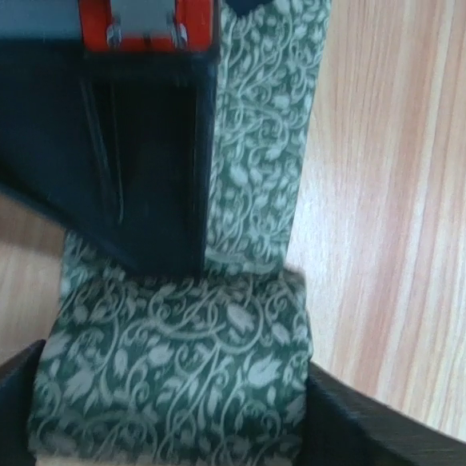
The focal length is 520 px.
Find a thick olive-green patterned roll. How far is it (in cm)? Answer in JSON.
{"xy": [176, 360], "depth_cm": 12.0}
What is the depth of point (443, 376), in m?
0.182
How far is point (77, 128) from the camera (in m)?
0.108
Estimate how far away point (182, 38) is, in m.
0.076
